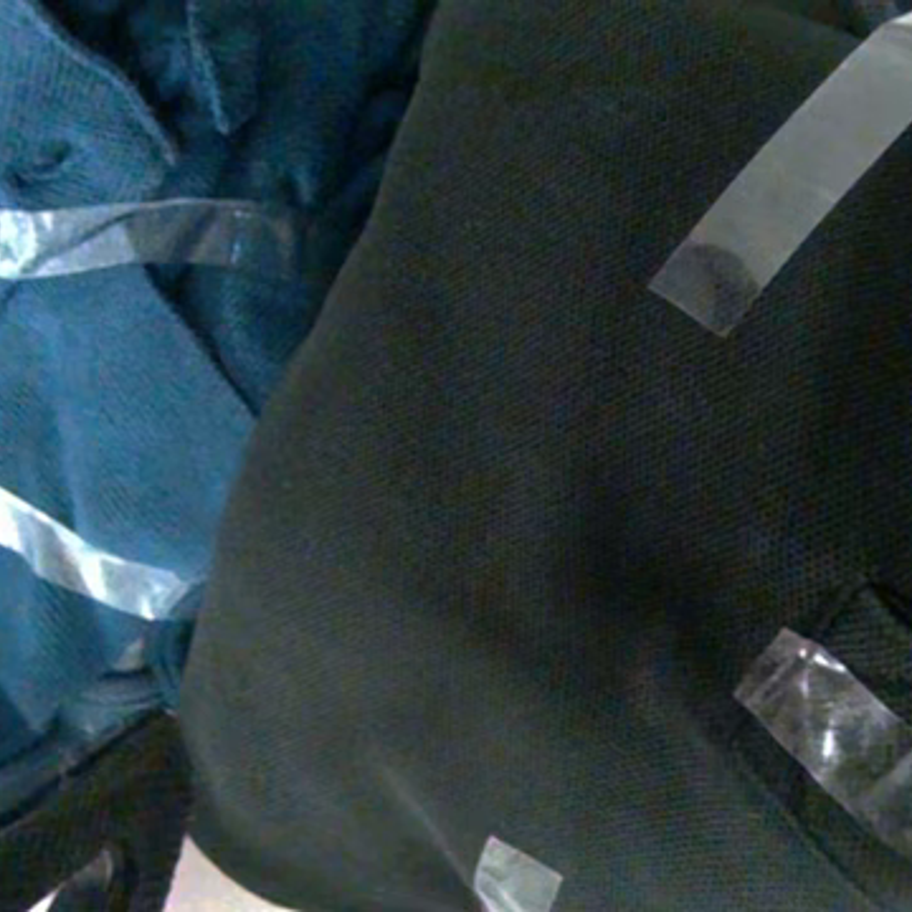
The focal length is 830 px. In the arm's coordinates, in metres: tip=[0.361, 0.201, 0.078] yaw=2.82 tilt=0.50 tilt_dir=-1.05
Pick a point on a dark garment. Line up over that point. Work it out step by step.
Dark garment: at (571, 492)
Going straight down, the gripper lands at: (596, 732)
Gap right in the image ≈ -0.005 m
Gap up in the image ≈ 0.029 m
Image right, in the arm's axes = (cos(yaw), sin(yaw)) = (cos(2.82), sin(2.82)) = (-0.949, 0.316)
Image up, in the arm's axes = (-sin(yaw), cos(yaw)) = (-0.316, -0.949)
Move = gap right × image right + gap up × image up = -0.005 × (-0.949, 0.316) + 0.029 × (-0.316, -0.949) = (-0.004, -0.029) m
New position = tip + move = (0.361, 0.201) + (-0.004, -0.029) = (0.357, 0.172) m
Distance to move = √((-0.004)² + (-0.029)²) = 0.029 m
Lined up before moving (within 0.02 m)? 0.029 ≥ 0.02, so no
